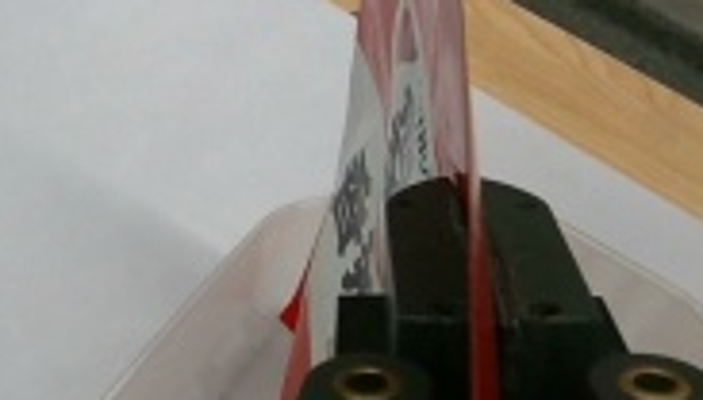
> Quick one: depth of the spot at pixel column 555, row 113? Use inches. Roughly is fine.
about 16 in
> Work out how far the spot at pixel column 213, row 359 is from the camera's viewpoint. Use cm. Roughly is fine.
about 29 cm
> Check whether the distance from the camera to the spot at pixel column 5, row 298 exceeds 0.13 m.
yes
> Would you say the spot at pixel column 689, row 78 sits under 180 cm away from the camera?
yes
